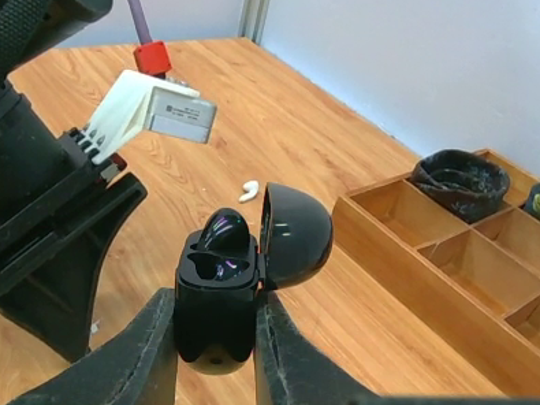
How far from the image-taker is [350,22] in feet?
2.596

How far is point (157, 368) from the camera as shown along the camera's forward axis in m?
0.098

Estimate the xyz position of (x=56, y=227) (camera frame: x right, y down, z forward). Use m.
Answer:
(-0.111, 0.013, 0.271)

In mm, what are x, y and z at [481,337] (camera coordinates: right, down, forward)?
(164, 105, 414)

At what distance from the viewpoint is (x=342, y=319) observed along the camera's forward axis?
434 millimetres

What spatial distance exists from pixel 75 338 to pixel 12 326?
7.8 cm

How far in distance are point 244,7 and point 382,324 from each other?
0.666 m

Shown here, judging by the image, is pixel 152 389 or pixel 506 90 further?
pixel 506 90

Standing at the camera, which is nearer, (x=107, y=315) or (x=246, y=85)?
(x=107, y=315)

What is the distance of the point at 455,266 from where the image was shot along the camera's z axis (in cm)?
51.0

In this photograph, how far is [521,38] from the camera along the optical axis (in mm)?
614

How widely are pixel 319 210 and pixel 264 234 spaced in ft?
0.050

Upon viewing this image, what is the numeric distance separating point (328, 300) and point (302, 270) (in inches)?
13.02

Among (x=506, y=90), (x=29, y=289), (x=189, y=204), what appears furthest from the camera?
(x=506, y=90)

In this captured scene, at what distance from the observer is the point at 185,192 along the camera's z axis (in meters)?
0.529

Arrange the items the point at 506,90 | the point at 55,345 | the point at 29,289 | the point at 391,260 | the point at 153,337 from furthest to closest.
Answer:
1. the point at 506,90
2. the point at 391,260
3. the point at 55,345
4. the point at 29,289
5. the point at 153,337

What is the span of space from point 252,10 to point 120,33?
0.240m

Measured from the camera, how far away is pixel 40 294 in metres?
0.283

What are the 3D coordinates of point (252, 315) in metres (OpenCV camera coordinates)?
(-0.004, 0.027, 0.124)

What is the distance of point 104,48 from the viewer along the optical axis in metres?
0.768

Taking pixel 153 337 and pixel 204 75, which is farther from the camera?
pixel 204 75

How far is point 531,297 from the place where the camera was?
1.447 ft

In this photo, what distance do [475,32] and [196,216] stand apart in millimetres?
408
